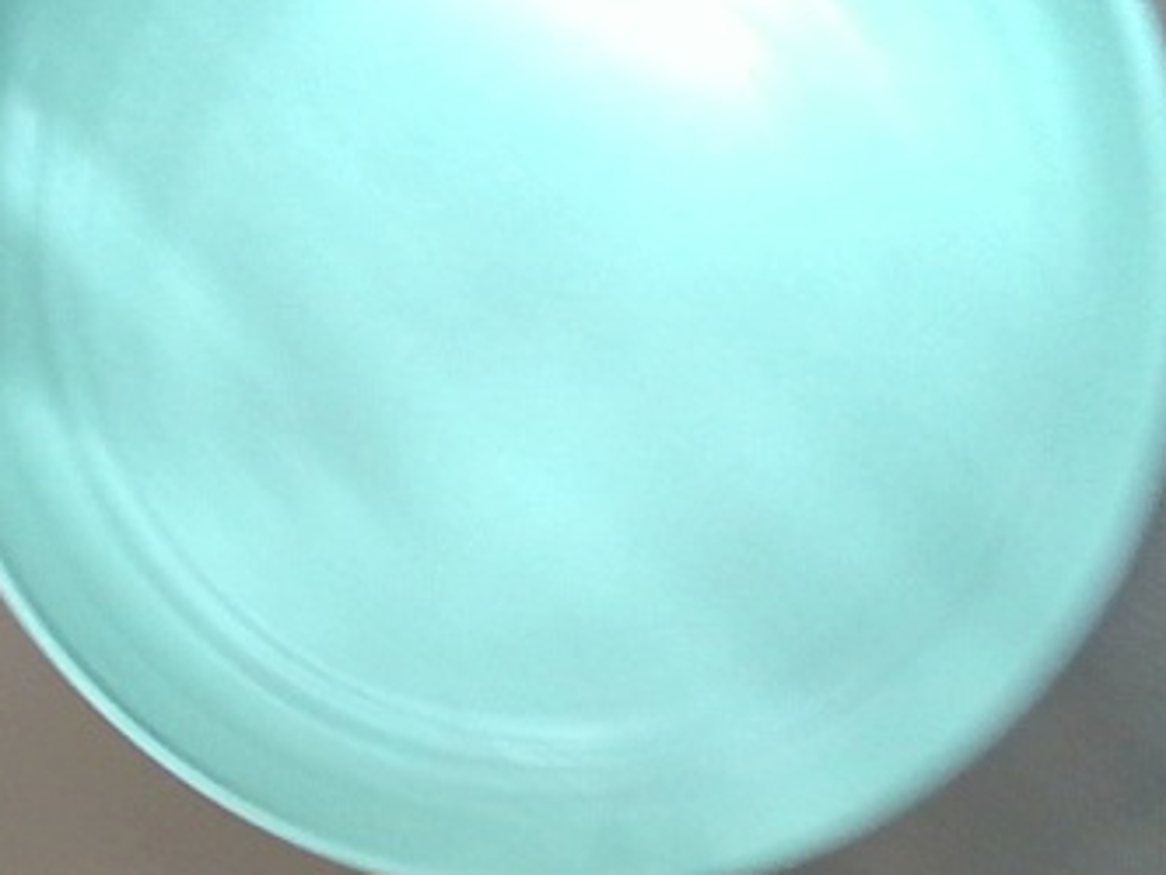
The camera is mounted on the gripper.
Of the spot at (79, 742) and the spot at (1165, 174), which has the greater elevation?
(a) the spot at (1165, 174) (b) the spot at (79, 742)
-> (a) the spot at (1165, 174)
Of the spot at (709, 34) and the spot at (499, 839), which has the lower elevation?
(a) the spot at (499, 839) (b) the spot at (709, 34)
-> (b) the spot at (709, 34)
